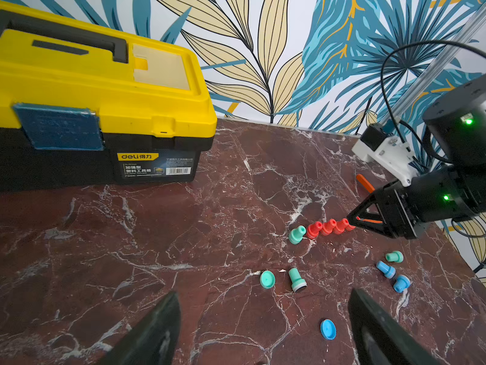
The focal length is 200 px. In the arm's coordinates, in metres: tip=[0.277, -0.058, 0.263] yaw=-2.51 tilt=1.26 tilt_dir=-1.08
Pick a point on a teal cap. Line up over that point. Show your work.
Teal cap: pixel (266, 278)
Where the gripper would land: (188, 356)
Gap right in the picture ≈ 0.106 m
Gap up in the picture ≈ 0.104 m
Picture right, in the arm's axes = (cos(yaw), sin(yaw)) = (cos(-2.51), sin(-2.51)) = (-0.807, -0.590)
Picture up, in the arm's axes = (-sin(yaw), cos(yaw)) = (0.590, -0.807)
Move = gap right × picture right + gap up × picture up = 0.106 × (-0.807, -0.590) + 0.104 × (0.590, -0.807) = (-0.024, -0.146) m
Target = tip + move = (0.277, -0.058) + (-0.024, -0.146) = (0.253, -0.204) m
Distance to move = √((-0.024)² + (-0.146)²) = 0.148 m
Lined up to begin with (within 0.02 m)? 0.148 ≥ 0.02, so no
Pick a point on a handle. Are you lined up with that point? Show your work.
Handle: pixel (96, 41)
Where the gripper would land: (188, 356)
Gap right in the picture ≈ -0.223 m
Gap up in the picture ≈ 0.292 m
Picture right, in the arm's axes = (cos(yaw), sin(yaw)) = (cos(-2.51), sin(-2.51)) = (-0.807, -0.590)
Picture up, in the arm's axes = (-sin(yaw), cos(yaw)) = (0.590, -0.807)
Move = gap right × picture right + gap up × picture up = -0.223 × (-0.807, -0.590) + 0.292 × (0.590, -0.807) = (0.352, -0.104) m
Target = tip + move = (0.277, -0.058) + (0.352, -0.104) = (0.629, -0.162) m
Distance to move = √(0.352² + (-0.104)²) = 0.367 m
Lined up (within 0.02 m)? 0.367 ≥ 0.02, so no
